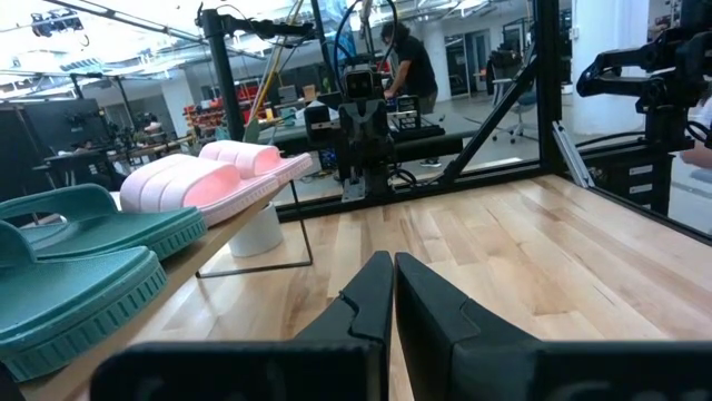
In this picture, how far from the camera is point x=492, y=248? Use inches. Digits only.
23.6

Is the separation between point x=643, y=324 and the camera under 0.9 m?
Yes.

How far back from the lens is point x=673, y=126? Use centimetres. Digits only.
80.5

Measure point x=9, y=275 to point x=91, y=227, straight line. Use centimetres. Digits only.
9.9

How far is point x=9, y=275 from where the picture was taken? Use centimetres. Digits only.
24.9

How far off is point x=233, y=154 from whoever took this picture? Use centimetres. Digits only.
49.2

